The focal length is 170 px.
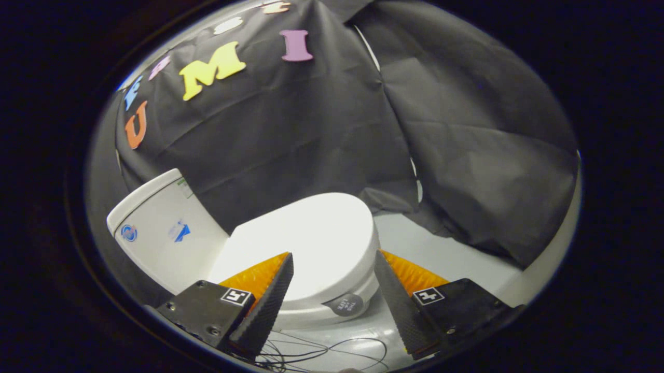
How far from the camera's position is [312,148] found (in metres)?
0.930

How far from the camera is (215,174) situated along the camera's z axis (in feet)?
2.601

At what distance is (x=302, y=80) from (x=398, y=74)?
490 millimetres

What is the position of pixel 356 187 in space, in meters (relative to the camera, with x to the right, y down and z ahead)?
(0.130, -0.013, 1.119)

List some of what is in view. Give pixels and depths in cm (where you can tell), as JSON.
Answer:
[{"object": "white tank", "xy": [161, 228]}, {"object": "round grey sticker", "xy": [346, 304]}, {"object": "pale floor", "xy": [456, 254], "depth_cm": 53.4}]

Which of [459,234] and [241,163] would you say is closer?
[459,234]

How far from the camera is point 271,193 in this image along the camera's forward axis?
985 mm

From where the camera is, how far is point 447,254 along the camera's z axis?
0.561 metres

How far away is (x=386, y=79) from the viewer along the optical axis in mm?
618

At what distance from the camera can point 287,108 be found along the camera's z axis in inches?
29.92

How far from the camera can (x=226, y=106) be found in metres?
0.622

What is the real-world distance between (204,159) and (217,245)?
2.061 feet

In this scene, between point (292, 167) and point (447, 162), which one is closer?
point (447, 162)

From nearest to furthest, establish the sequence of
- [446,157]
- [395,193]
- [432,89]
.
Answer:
[432,89], [446,157], [395,193]

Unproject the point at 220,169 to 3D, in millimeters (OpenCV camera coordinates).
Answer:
(-674, -132, 792)

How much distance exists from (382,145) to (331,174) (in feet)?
1.231

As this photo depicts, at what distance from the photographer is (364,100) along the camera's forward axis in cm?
77.7

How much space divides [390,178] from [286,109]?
0.784 metres
